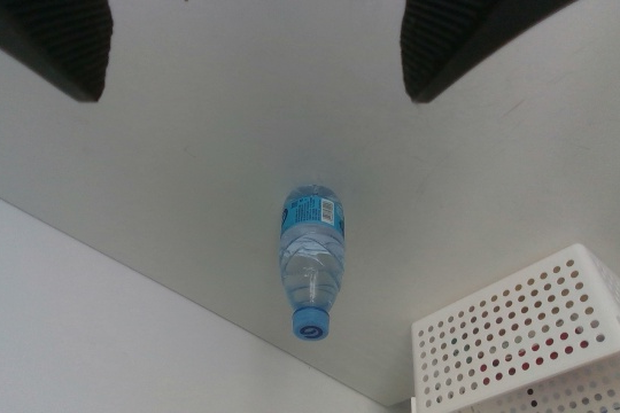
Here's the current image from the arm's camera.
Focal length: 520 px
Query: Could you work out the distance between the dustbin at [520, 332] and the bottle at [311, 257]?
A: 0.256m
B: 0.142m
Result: A
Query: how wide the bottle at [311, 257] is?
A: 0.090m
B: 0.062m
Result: B
